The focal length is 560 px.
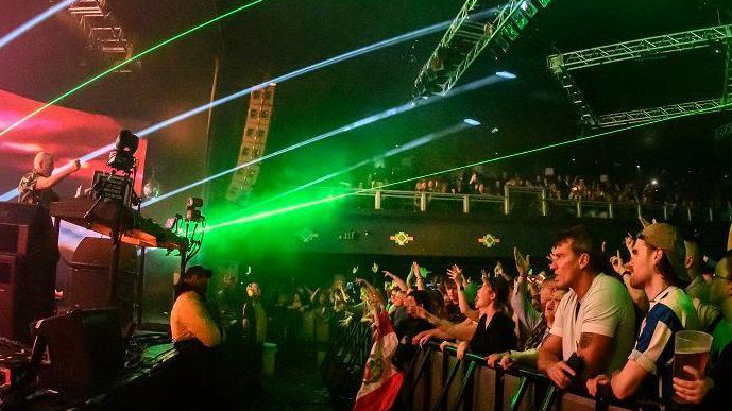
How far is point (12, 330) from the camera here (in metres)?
4.63

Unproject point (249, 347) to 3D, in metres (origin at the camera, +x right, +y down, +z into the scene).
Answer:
(-1.94, 2.35, 9.23)

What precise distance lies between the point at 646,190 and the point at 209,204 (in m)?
15.7

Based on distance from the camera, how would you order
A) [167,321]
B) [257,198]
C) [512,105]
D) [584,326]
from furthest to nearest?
[512,105] > [257,198] > [167,321] > [584,326]

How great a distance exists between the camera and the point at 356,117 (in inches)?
754

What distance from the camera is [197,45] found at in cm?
1018

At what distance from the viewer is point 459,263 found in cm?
1770

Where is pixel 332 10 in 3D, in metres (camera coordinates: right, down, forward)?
(-0.74, -4.23, 12.01)

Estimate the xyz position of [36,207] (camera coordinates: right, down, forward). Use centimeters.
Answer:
(-296, 2, 495)

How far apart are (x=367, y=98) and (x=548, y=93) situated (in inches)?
226

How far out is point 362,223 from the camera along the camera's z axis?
16.4 m

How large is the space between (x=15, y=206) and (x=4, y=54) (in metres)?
5.30

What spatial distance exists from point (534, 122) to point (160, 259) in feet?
46.4

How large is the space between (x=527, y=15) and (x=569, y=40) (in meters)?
4.12

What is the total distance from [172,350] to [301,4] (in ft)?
27.8

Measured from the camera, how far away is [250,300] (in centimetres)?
1061

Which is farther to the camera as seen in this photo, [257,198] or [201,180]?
[257,198]

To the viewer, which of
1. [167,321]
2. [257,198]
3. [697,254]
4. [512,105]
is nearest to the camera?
[697,254]

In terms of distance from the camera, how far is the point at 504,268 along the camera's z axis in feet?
58.5

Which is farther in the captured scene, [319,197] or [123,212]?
[319,197]

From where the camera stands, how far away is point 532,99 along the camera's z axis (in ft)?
60.2

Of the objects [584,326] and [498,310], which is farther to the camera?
[498,310]

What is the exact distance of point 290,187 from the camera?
17.0 m
